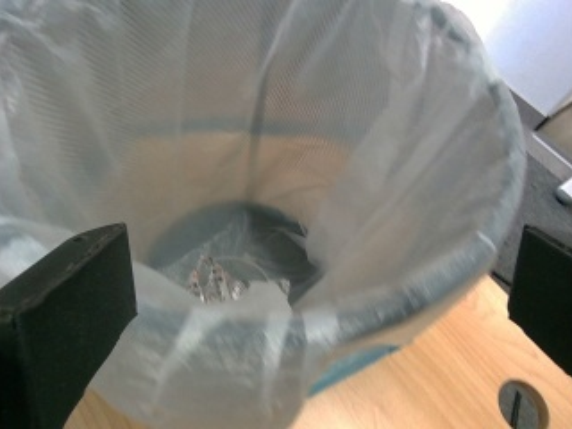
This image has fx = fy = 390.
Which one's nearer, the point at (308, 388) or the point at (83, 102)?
Looks like the point at (308, 388).
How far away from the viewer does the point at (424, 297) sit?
That's 12.0 cm.
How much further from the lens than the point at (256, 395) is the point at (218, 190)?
Around 27.5 cm deeper.
